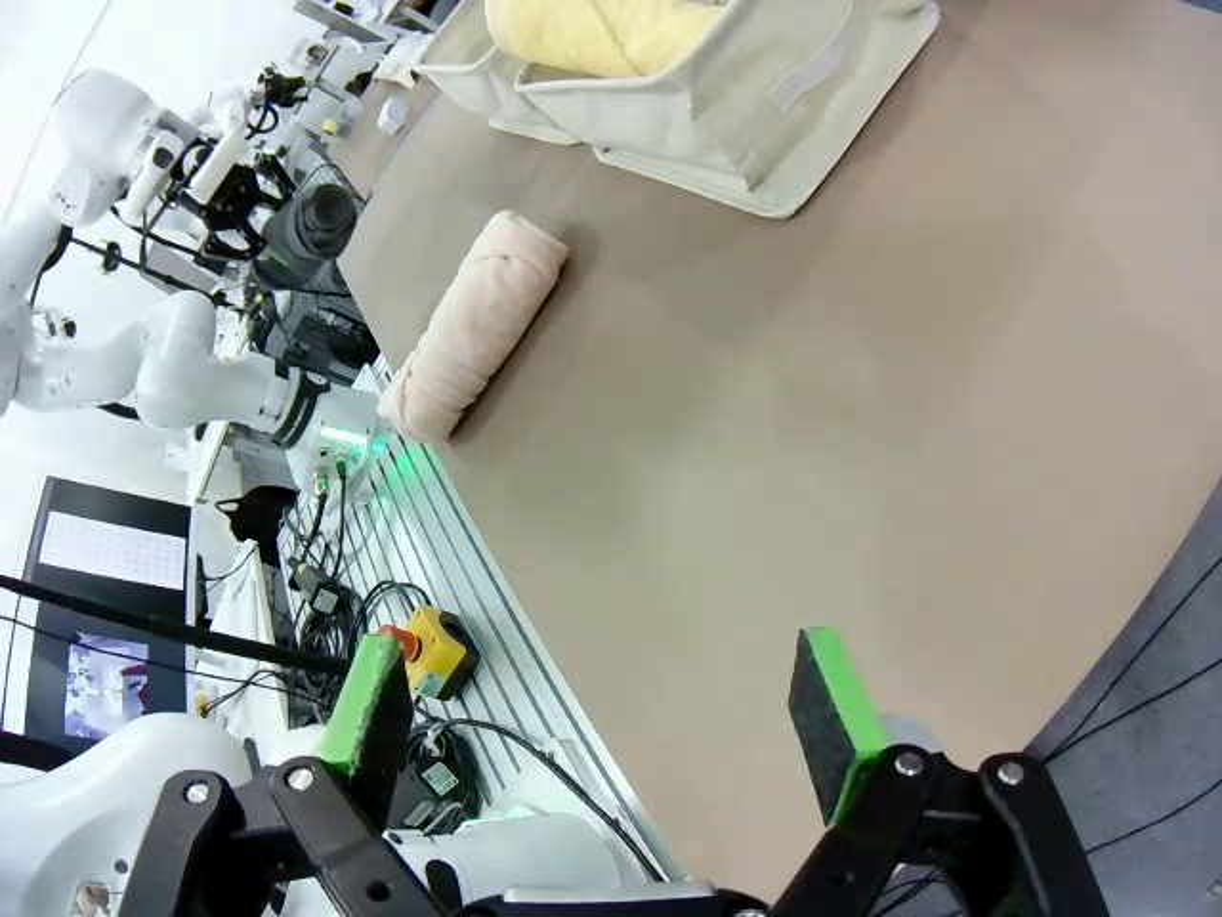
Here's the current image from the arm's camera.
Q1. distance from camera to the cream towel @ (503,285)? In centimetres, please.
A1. Roughly 54.9 cm

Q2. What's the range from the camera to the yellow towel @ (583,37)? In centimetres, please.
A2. Roughly 42.0 cm

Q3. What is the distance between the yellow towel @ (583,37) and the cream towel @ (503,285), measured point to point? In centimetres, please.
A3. Roughly 21.1 cm

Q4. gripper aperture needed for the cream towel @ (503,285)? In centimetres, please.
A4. Roughly 7.5 cm

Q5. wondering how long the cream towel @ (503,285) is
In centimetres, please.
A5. Roughly 21.2 cm

